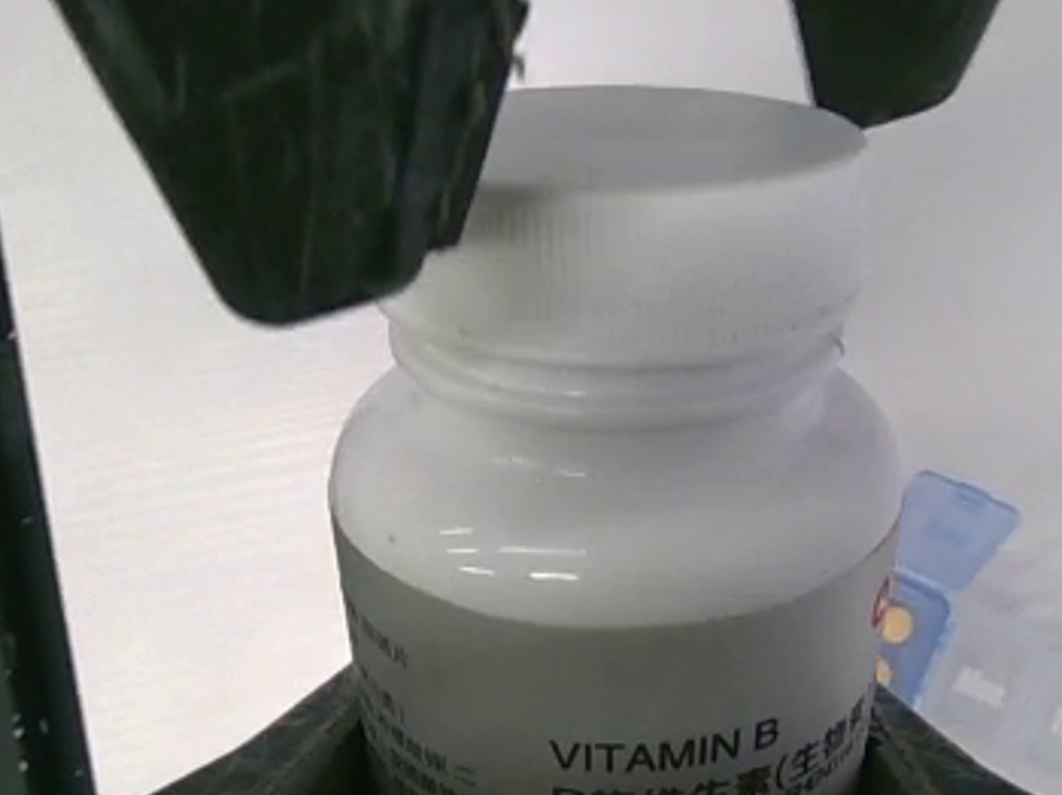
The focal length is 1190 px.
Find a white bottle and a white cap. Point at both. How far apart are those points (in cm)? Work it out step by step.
White bottle: pixel (617, 487), depth ≈ 8.6 cm
White cap: pixel (650, 229), depth ≈ 7.7 cm
Offset in the image plane ≈ 1.6 cm
Depth offset = 8.6 - 7.7 = 0.9 cm
Total distance = √(offset in the image plane² + depth offset²) = √(1.6² + 0.9²) = 1.8 cm
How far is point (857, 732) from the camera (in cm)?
10.8
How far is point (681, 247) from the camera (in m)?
0.08
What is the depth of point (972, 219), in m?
0.34
